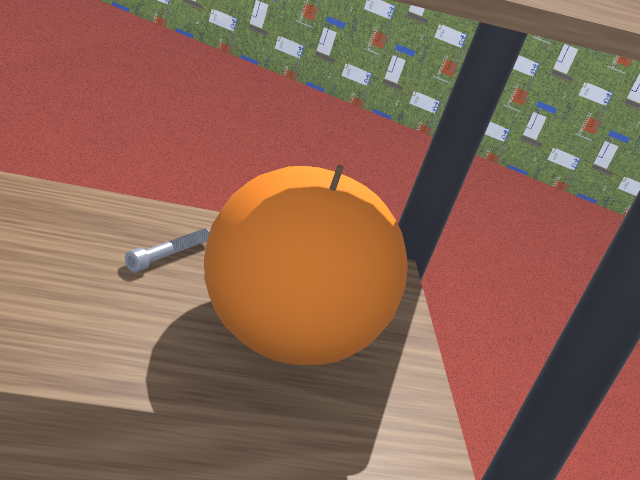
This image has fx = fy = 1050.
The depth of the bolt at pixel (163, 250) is 18 inches.
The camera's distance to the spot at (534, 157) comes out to 138 inches.
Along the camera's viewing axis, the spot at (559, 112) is 134 inches out.
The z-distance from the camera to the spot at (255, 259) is 15 inches.
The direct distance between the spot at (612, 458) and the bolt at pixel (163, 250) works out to 87 inches.
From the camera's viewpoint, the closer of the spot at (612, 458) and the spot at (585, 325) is the spot at (585, 325).
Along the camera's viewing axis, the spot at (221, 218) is 16 inches out.
